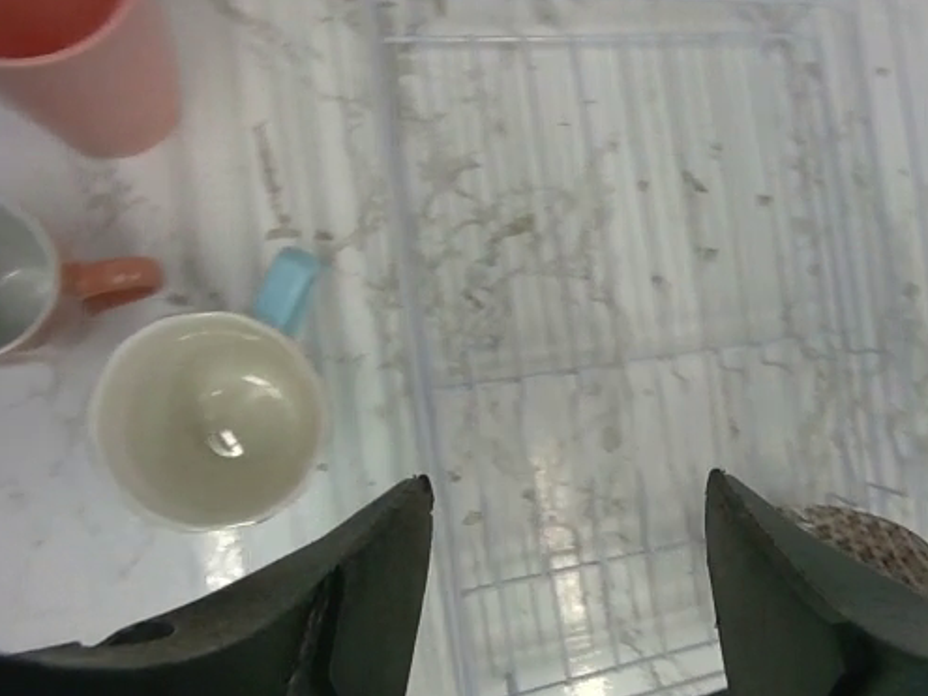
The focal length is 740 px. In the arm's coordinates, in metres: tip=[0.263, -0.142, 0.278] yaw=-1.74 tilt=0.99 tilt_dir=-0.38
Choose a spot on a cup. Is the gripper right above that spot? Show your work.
Cup: pixel (209, 406)
Where the gripper would land: (426, 467)
Error right in the picture: about -0.097 m
Error up in the picture: about 0.027 m
Picture right, in the arm's axes = (cos(yaw), sin(yaw)) = (cos(-1.74), sin(-1.74)) = (-0.168, -0.986)
Picture up, in the arm's axes = (-sin(yaw), cos(yaw)) = (0.986, -0.168)
Move = error right * picture right + error up * picture up = -0.097 * (-0.168, -0.986) + 0.027 * (0.986, -0.168) = (0.043, 0.091) m
Target = tip + move = (0.263, -0.142) + (0.043, 0.091) = (0.306, -0.051) m
Distance to move = sqrt(0.043^2 + 0.091^2) = 0.101 m
Lined up (within 0.02 m)? 0.101 >= 0.02, so no
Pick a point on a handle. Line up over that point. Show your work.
Handle: pixel (117, 282)
Where the gripper would land: (426, 467)
Error right in the picture: about -0.135 m
Error up in the picture: about 0.078 m
Picture right, in the arm's axes = (cos(yaw), sin(yaw)) = (cos(-1.74), sin(-1.74)) = (-0.168, -0.986)
Picture up, in the arm's axes = (-sin(yaw), cos(yaw)) = (0.986, -0.168)
Move = error right * picture right + error up * picture up = -0.135 * (-0.168, -0.986) + 0.078 * (0.986, -0.168) = (0.100, 0.120) m
Target = tip + move = (0.263, -0.142) + (0.100, 0.120) = (0.363, -0.022) m
Distance to move = sqrt(0.100^2 + 0.120^2) = 0.156 m
Already lined up (within 0.02 m)? 0.156 >= 0.02, so no
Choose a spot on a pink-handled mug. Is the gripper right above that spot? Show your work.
Pink-handled mug: pixel (25, 293)
Where the gripper would land: (426, 467)
Error right in the picture: about -0.192 m
Error up in the picture: about 0.084 m
Picture right, in the arm's axes = (cos(yaw), sin(yaw)) = (cos(-1.74), sin(-1.74)) = (-0.168, -0.986)
Picture up, in the arm's axes = (-sin(yaw), cos(yaw)) = (0.986, -0.168)
Move = error right * picture right + error up * picture up = -0.192 * (-0.168, -0.986) + 0.084 * (0.986, -0.168) = (0.115, 0.175) m
Target = tip + move = (0.263, -0.142) + (0.115, 0.175) = (0.378, 0.033) m
Distance to move = sqrt(0.115^2 + 0.175^2) = 0.209 m
Lined up (within 0.02 m)? 0.209 >= 0.02, so no
